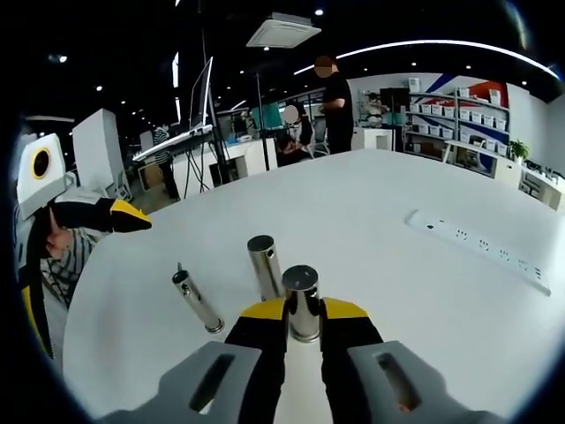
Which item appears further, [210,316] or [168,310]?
[168,310]

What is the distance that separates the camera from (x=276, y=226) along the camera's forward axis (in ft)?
0.900

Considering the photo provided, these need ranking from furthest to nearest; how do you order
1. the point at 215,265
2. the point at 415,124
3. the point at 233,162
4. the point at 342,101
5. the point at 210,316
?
1. the point at 415,124
2. the point at 233,162
3. the point at 342,101
4. the point at 215,265
5. the point at 210,316

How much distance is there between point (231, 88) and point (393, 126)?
3.975m

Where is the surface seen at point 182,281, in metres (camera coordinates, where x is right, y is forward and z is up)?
(-0.072, 0.099, -0.042)

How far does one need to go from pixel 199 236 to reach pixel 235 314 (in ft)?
0.551

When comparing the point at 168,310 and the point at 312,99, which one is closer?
the point at 168,310

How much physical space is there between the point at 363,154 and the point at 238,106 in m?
4.451

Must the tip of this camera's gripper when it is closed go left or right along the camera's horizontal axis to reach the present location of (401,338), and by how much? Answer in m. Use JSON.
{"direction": "right", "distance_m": 0.078}

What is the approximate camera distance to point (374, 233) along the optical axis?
232 mm

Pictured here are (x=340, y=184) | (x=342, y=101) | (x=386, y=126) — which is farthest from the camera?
(x=386, y=126)

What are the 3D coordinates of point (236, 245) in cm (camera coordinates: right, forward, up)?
(-7.8, 24.1, -3.8)

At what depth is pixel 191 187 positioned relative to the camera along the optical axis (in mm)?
1728

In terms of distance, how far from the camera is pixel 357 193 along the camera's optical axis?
0.358 m

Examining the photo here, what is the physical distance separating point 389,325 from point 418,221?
0.185 metres

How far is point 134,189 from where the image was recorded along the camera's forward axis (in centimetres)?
336.9

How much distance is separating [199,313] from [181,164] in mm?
1919

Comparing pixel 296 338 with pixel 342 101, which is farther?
pixel 342 101

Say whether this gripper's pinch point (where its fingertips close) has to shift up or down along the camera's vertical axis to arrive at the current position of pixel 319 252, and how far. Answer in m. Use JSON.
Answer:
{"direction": "up", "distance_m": 0.020}

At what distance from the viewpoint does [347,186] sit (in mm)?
390

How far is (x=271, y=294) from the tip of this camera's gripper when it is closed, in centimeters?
2.9

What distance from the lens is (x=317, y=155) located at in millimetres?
2506

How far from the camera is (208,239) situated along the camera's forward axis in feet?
0.849

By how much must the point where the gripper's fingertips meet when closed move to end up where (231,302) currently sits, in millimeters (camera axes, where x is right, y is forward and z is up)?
(-63, 31, -20)

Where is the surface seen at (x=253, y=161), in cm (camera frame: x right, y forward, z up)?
(-44.8, 196.9, 61.2)

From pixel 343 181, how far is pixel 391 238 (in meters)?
0.236

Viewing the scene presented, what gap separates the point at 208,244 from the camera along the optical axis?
0.249 meters
